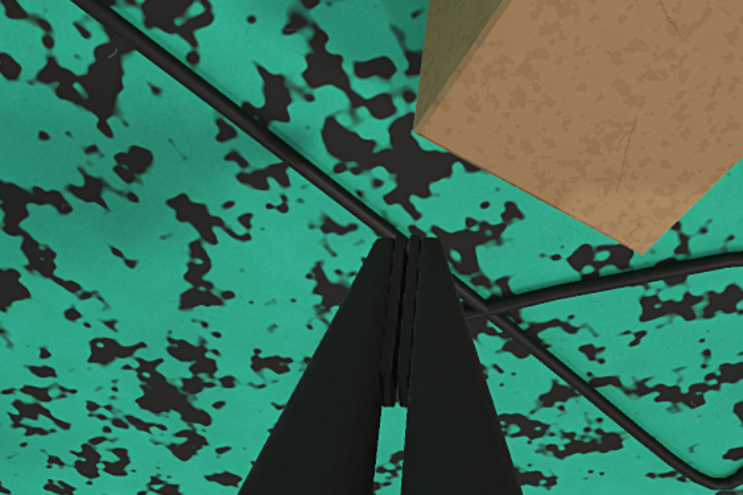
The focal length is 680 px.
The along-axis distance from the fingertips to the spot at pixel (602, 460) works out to 0.045 metres.
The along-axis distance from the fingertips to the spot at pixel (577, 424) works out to 0.045 metres.
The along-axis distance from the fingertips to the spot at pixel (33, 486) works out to 0.046 metres.
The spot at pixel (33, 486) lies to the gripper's left.
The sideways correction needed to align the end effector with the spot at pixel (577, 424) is 0.049 metres to the right.
